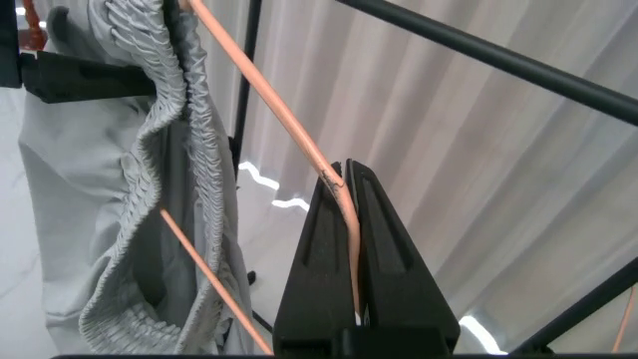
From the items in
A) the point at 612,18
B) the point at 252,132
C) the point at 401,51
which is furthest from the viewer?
the point at 252,132

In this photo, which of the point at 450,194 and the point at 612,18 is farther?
the point at 450,194

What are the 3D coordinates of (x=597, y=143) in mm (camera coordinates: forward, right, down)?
(868, 764, -102)

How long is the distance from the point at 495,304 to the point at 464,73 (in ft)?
2.912

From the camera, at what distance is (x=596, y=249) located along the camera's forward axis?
0.974 metres

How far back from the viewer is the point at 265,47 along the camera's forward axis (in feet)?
4.543

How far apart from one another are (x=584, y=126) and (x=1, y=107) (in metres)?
2.725

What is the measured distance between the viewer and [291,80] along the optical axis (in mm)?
1356

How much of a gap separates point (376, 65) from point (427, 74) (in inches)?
7.24

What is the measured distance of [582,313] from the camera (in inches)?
18.08

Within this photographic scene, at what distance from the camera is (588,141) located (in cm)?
87.8

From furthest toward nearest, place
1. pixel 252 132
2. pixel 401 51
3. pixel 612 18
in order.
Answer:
pixel 252 132
pixel 401 51
pixel 612 18

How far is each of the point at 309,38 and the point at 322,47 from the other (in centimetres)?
6.1

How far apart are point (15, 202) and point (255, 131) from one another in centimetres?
108.7

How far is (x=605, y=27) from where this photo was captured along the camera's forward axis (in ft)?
2.524

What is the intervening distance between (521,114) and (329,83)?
26.83 inches

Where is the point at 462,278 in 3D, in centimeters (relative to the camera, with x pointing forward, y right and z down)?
(127.0, 57.1, 39.0)

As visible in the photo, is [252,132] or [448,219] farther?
[252,132]

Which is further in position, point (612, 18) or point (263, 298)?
point (263, 298)

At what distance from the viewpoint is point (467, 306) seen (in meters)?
1.299

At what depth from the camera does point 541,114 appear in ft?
2.992

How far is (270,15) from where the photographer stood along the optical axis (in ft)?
4.272

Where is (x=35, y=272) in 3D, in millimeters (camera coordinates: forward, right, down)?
(1153, -1034, 337)
